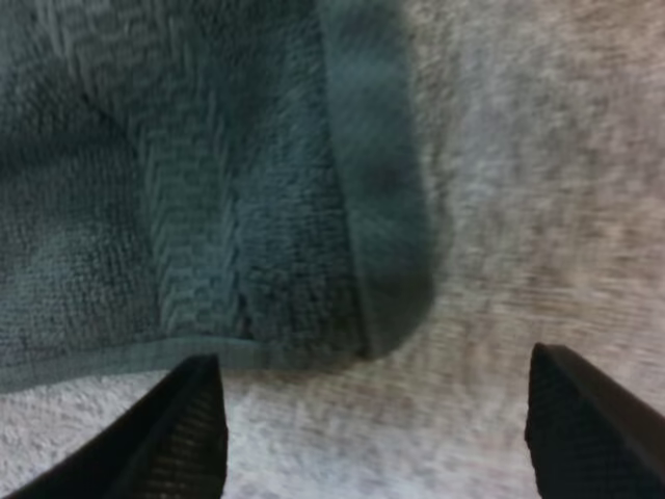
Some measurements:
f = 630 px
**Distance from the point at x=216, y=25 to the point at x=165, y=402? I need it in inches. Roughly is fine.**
around 3 inches

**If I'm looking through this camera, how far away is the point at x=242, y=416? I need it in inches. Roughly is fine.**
around 6 inches

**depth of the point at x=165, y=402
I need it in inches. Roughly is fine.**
around 4 inches

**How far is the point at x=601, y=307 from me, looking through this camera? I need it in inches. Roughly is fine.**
around 6 inches

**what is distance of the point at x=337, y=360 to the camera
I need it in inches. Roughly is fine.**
around 6 inches

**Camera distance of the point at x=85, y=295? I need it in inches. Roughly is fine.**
around 6 inches

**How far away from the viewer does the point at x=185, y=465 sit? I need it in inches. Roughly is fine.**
around 4 inches

